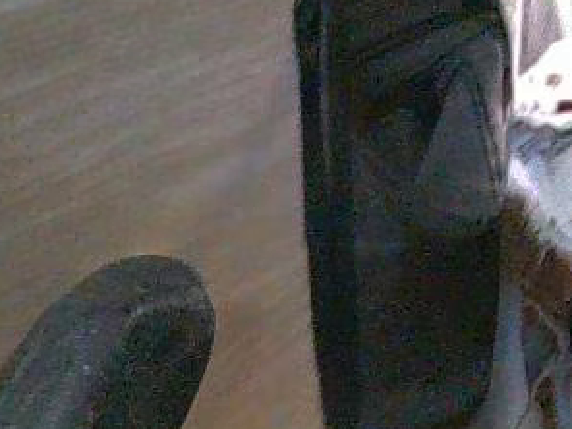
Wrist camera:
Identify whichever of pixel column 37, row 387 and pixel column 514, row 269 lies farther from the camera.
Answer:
Pixel column 514, row 269.
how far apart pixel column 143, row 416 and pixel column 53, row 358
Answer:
Approx. 1.1 centimeters.
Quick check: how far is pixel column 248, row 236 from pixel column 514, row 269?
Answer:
Approx. 17.4 centimeters.
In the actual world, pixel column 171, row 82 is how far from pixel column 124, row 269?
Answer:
Approx. 3.2 centimeters.
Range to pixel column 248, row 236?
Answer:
Approx. 14.5 centimeters.
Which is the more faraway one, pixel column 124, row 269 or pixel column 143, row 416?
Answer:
Pixel column 124, row 269.
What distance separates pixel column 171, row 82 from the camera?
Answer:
Approx. 12.1 centimeters.
